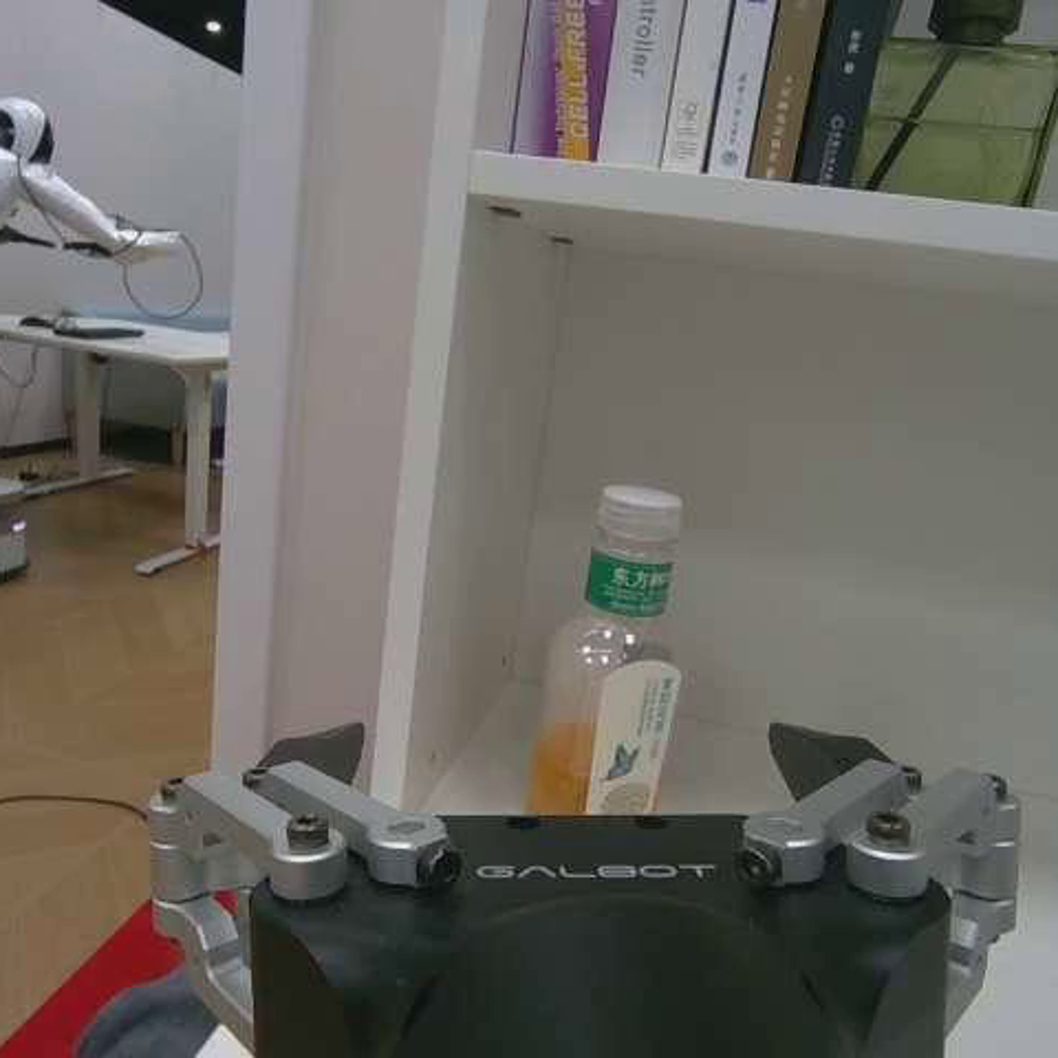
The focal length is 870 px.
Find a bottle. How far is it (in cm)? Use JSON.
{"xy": [611, 677], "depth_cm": 41.6}
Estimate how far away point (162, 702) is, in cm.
208.9
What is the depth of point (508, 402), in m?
0.516
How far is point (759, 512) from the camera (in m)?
0.615
